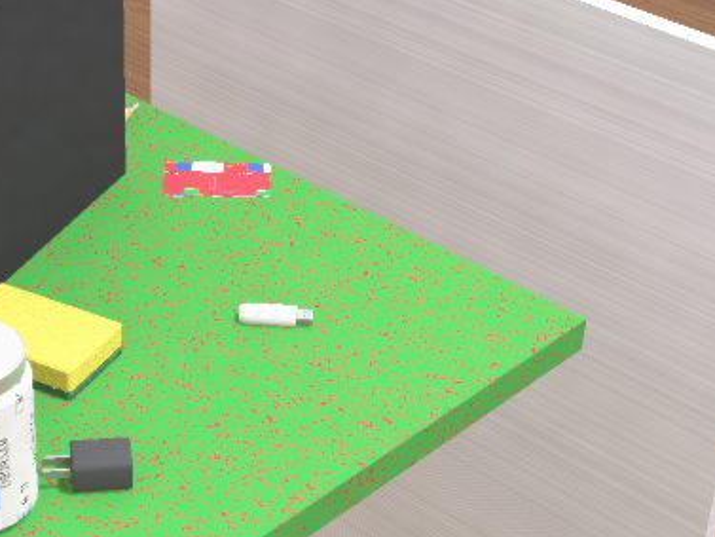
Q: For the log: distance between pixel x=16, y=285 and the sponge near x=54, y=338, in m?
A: 0.11 m.
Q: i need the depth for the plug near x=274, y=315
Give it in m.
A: 1.25 m.
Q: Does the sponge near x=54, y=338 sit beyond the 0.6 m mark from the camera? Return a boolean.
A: True
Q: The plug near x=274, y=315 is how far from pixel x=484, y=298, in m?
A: 0.16 m.
